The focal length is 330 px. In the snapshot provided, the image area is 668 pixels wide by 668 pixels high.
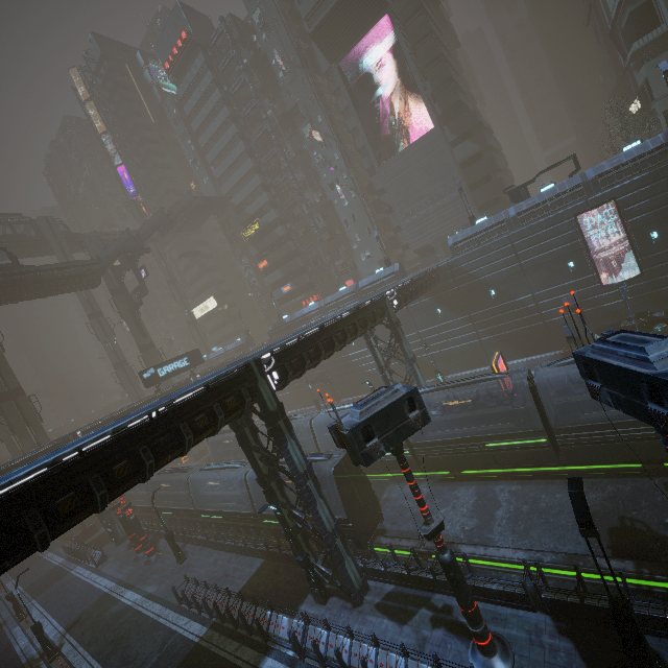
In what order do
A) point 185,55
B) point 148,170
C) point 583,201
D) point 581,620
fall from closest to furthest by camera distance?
point 581,620 → point 583,201 → point 185,55 → point 148,170

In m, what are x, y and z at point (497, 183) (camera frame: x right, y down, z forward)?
(20.46, -18.90, 41.84)

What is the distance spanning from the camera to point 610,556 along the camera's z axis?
41.6 feet

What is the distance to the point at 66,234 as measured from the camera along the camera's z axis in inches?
2239

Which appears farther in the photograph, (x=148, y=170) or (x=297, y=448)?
(x=148, y=170)

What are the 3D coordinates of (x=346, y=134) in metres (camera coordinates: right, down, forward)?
(2.06, -34.26, 57.25)

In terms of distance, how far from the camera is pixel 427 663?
35.9ft

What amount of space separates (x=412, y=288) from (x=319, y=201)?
31.8 m

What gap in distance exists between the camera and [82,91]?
73.1m

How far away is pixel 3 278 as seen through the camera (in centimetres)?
3519

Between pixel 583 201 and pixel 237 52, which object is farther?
pixel 237 52

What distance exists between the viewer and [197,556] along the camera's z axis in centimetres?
2472

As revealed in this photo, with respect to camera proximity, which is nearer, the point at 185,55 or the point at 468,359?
the point at 468,359

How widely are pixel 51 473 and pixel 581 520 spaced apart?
13.3 m

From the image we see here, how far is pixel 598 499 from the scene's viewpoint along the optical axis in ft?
52.6

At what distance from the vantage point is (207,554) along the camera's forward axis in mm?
24438

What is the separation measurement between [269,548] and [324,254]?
4603 cm

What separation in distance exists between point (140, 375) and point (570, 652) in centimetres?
3871

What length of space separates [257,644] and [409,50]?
5670cm

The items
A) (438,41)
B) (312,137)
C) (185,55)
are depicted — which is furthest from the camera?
(185,55)

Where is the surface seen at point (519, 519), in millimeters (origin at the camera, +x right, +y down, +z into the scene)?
(9404, 9404, 16953)

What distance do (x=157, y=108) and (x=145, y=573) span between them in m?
83.9

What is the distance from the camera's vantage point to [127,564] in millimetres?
28484
